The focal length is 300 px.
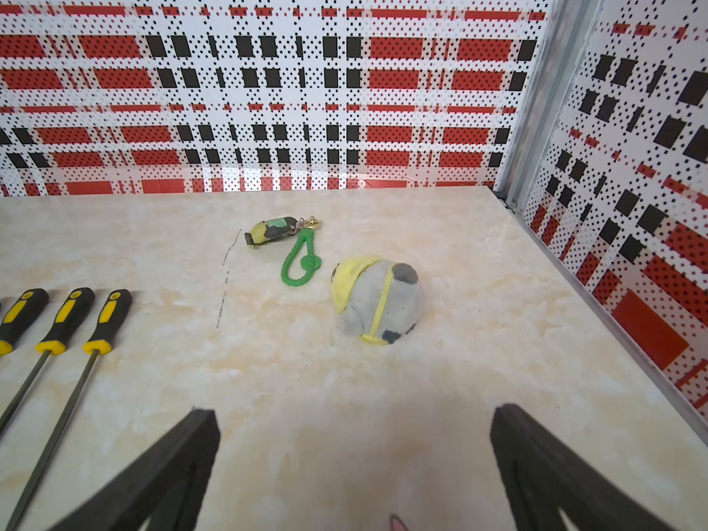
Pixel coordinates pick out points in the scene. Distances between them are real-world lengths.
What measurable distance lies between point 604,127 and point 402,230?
25.4 centimetres

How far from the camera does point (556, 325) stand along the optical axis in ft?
0.894

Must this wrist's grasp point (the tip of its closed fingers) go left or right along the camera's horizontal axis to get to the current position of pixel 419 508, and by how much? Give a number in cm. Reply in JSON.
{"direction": "right", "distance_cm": 3.8}

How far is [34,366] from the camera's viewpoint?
0.757 feet

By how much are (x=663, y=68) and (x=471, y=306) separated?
279mm

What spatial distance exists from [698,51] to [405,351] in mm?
348

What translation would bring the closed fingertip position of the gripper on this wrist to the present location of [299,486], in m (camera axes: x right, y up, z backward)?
(-0.032, -0.073, -0.083)

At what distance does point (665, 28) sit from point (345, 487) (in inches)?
17.94

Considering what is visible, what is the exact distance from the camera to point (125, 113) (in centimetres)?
41.9

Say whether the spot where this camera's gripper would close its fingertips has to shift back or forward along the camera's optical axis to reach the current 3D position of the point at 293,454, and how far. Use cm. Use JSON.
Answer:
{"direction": "forward", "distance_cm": 9.5}

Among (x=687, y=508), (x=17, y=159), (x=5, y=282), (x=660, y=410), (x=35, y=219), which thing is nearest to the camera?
(x=687, y=508)

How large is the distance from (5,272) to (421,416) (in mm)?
440

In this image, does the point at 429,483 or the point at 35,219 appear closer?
the point at 429,483

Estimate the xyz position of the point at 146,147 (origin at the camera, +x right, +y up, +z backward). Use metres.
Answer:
(-0.319, 0.169, -0.451)

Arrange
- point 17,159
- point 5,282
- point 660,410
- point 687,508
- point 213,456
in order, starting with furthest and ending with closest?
point 17,159
point 5,282
point 660,410
point 687,508
point 213,456

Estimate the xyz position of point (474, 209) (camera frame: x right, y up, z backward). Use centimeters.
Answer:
(16.9, 7.3, -42.0)

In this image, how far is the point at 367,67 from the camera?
15.79 inches

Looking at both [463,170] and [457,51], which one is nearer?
[457,51]

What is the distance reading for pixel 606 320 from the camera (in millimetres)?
343

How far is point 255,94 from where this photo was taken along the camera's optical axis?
1.364ft

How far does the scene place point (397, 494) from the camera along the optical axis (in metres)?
0.176

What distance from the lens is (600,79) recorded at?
34.7 cm

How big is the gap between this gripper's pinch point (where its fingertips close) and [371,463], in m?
0.114

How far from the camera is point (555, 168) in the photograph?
16.69 inches

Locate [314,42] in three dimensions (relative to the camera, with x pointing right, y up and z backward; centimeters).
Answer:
(-5.1, 27.1, -38.2)

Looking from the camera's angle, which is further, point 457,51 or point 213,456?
point 457,51

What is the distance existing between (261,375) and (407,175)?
371 mm
